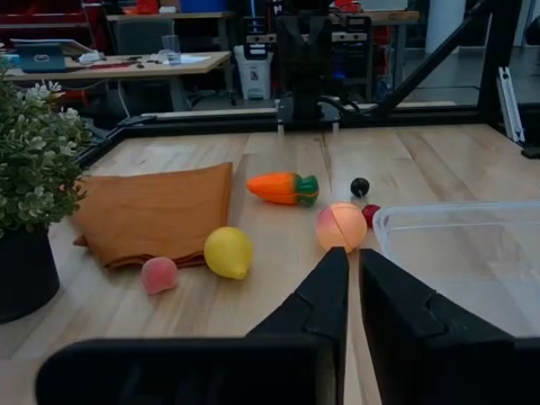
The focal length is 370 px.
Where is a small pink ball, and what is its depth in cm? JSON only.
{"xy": [159, 270], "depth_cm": 32.4}
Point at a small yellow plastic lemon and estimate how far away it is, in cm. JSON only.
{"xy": [226, 248], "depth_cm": 32.6}
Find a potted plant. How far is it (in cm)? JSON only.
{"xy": [21, 136], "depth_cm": 24.0}
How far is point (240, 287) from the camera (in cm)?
32.9
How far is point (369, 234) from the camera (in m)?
0.394
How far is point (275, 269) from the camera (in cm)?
35.0
